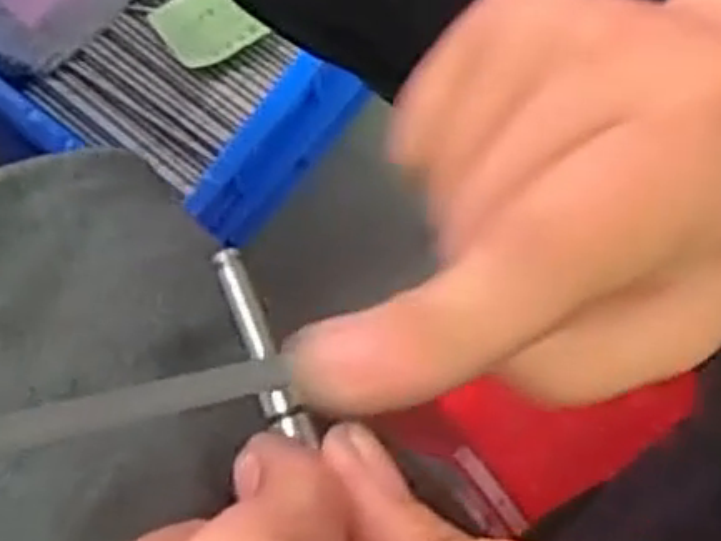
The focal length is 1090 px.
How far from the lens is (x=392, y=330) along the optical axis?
16.7 centimetres

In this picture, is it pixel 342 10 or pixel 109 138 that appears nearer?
pixel 342 10

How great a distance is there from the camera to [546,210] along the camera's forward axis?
170mm

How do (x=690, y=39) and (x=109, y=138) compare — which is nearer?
(x=690, y=39)

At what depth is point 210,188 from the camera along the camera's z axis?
757 mm

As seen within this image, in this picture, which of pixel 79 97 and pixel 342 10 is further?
pixel 79 97

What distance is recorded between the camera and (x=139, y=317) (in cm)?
17.2

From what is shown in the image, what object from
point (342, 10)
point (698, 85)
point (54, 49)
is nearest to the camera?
point (698, 85)

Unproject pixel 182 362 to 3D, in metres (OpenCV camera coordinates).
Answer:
(-0.028, 0.014, 0.172)

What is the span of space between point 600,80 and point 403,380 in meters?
0.059

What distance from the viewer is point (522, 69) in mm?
188

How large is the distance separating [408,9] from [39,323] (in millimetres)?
366

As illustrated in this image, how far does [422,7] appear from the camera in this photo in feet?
1.649

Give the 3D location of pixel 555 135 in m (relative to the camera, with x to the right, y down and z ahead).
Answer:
(0.032, -0.022, 0.179)

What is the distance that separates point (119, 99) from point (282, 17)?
0.938ft

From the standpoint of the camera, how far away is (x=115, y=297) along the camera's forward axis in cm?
17.3

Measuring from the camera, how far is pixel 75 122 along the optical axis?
2.516 ft

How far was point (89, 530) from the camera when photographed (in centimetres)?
16.6

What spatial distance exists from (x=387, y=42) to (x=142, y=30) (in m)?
0.330

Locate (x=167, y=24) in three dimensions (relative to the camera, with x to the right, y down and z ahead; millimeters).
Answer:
(-142, -181, 790)

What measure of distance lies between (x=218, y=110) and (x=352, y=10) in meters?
0.281

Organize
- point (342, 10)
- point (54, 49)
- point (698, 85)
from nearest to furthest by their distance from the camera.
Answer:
point (698, 85), point (342, 10), point (54, 49)
